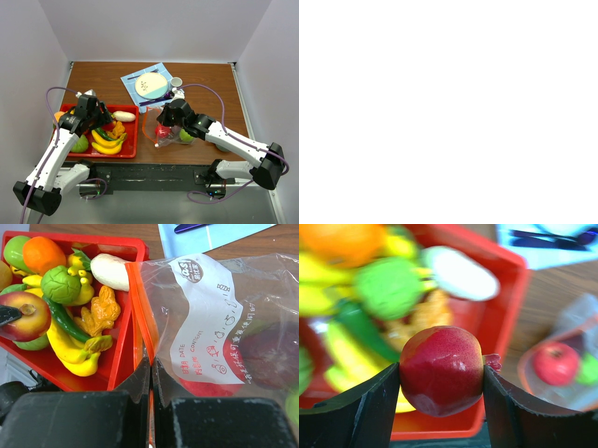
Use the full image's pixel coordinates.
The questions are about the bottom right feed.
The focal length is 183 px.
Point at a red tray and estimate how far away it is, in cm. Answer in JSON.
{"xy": [504, 308], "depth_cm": 28.1}
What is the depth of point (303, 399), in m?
0.257
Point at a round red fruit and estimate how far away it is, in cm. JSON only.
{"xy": [441, 371], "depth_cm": 11.3}
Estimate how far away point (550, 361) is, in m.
0.334
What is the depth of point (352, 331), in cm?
20.7
